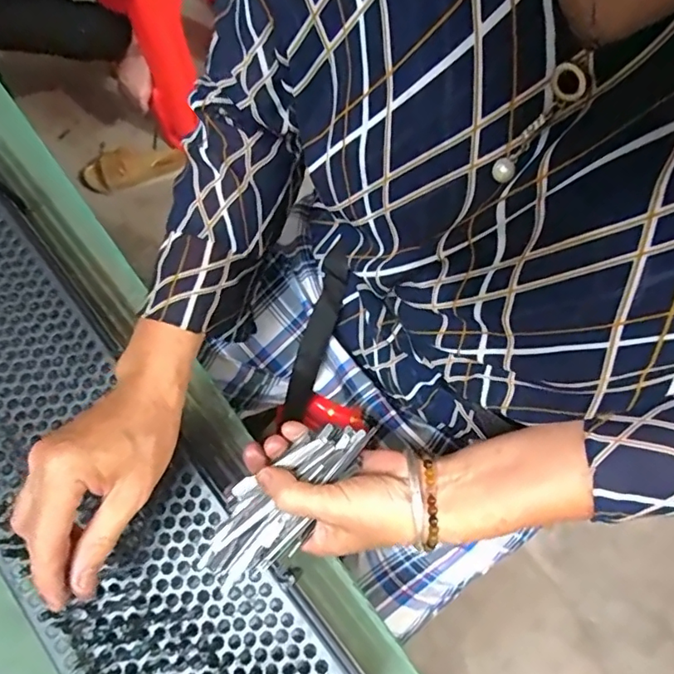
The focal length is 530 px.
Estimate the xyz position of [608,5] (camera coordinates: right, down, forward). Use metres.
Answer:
(0.091, -0.112, 0.177)

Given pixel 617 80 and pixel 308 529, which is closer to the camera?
pixel 617 80

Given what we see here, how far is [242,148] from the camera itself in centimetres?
35.6

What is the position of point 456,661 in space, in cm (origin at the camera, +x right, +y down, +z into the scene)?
(21.6, 58.9, 95.5)

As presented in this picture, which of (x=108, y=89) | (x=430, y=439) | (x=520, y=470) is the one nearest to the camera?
(x=520, y=470)

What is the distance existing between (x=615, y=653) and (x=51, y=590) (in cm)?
100.9

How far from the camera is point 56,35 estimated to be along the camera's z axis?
3.293ft

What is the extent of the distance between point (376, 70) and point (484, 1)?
6.7cm

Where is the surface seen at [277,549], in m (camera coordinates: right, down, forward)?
(-0.038, 0.135, 0.335)

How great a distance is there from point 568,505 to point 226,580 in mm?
225

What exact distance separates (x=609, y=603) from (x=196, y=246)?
101.4 cm

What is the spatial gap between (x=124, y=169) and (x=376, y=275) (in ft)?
3.62

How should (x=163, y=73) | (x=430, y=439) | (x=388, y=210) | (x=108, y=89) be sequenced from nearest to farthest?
(x=388, y=210), (x=430, y=439), (x=163, y=73), (x=108, y=89)

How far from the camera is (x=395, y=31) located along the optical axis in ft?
0.78

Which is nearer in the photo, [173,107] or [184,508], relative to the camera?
[184,508]

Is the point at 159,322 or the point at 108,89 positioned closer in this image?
the point at 159,322

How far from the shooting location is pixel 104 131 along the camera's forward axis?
1.34 metres

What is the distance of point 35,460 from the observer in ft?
0.96

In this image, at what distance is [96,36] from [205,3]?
0.47 m

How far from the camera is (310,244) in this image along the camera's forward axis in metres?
0.51

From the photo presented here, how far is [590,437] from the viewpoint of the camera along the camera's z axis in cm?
32.2

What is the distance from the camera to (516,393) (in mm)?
351

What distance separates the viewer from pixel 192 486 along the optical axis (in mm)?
374
